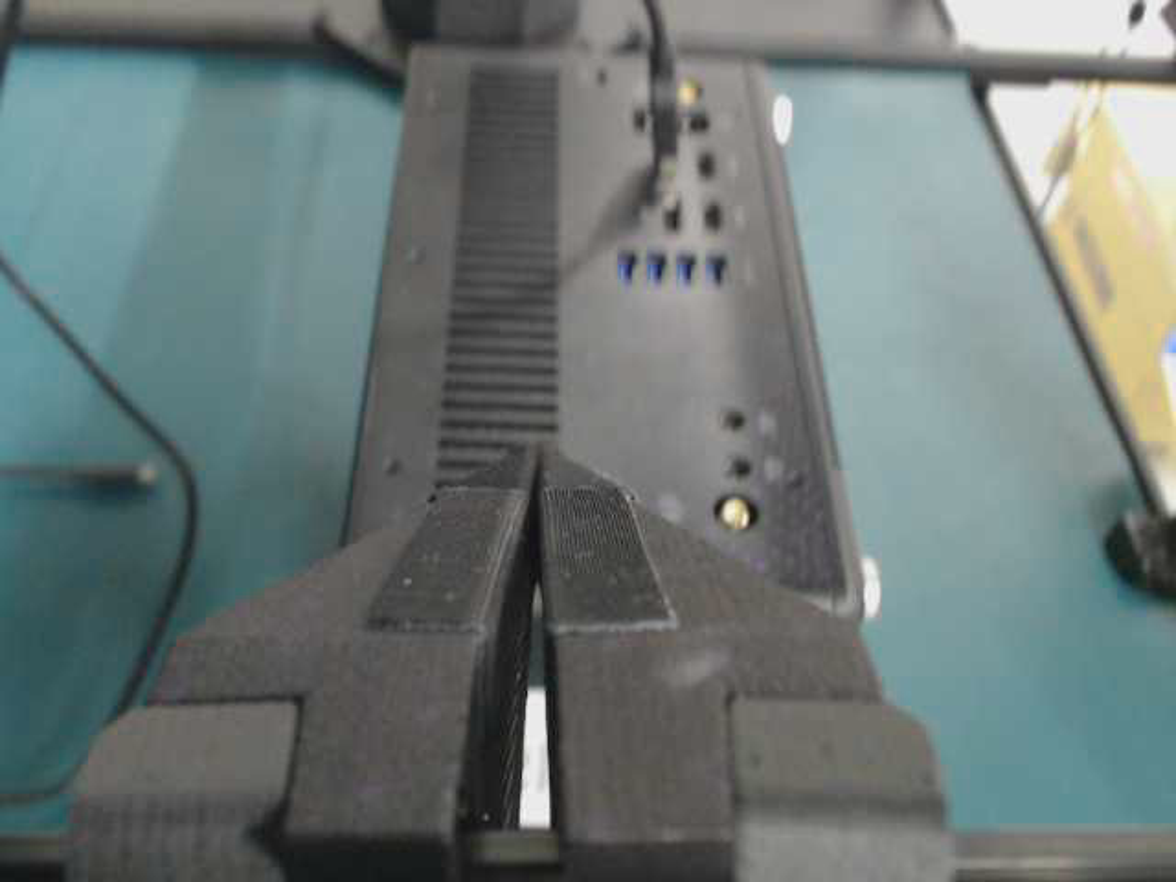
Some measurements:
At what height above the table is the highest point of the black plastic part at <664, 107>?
9.1 inches
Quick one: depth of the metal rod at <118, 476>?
20.0 inches
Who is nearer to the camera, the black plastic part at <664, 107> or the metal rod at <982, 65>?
The black plastic part
